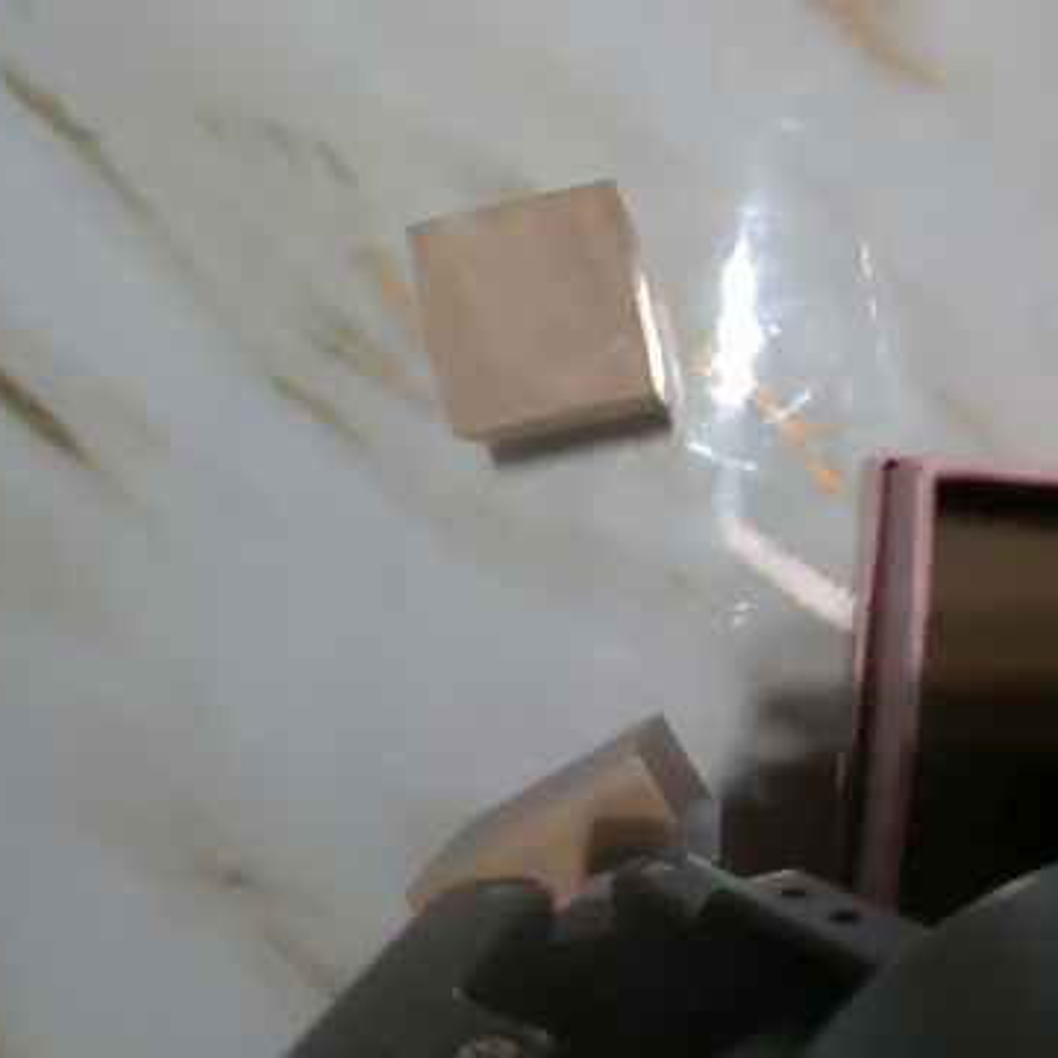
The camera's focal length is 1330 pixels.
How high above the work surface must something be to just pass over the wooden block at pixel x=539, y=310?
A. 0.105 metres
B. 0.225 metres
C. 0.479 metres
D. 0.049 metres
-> D
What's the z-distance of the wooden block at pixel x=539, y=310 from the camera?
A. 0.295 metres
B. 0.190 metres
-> A
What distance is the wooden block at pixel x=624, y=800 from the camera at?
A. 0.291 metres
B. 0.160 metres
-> A
